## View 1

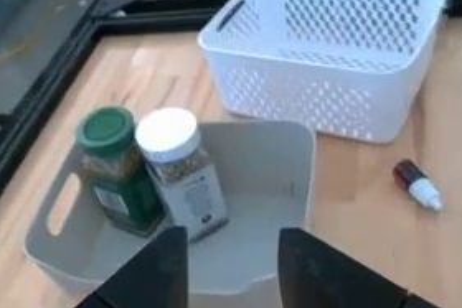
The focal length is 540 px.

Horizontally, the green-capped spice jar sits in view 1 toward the left.
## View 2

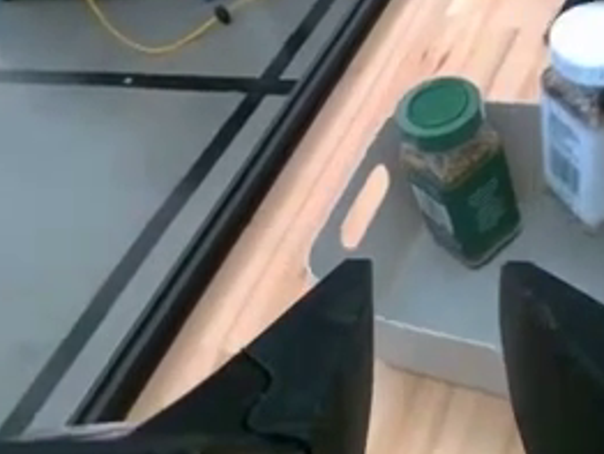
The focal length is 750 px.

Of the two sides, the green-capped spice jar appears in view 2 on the right.
